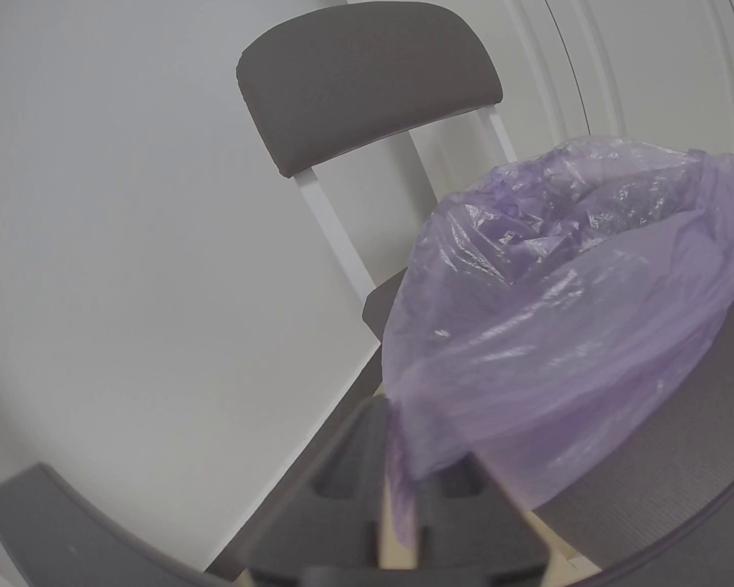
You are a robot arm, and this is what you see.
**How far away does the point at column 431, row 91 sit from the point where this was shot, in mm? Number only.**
285

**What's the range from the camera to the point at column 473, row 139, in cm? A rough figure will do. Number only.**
49

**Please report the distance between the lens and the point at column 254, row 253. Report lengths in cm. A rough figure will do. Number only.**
54

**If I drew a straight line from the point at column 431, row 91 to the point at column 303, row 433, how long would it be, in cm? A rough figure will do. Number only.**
74

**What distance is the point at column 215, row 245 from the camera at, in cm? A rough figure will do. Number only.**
48

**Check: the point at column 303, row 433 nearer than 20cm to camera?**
No.

